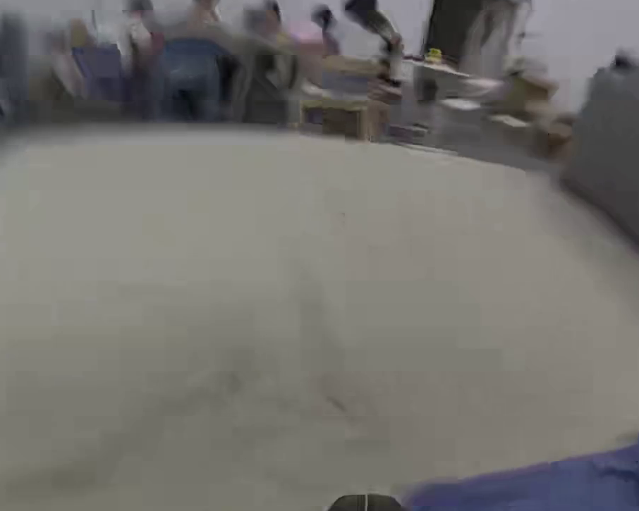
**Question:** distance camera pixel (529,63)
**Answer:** 531 cm

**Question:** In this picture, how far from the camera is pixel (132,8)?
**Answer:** 281 cm

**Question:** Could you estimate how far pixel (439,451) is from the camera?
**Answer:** 35 cm

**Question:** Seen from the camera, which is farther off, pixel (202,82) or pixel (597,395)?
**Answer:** Pixel (202,82)

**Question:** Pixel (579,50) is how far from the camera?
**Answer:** 556 cm

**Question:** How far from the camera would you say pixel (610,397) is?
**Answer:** 44 cm

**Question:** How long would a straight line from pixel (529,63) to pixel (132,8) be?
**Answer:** 542 cm

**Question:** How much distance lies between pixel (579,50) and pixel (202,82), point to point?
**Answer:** 634 cm

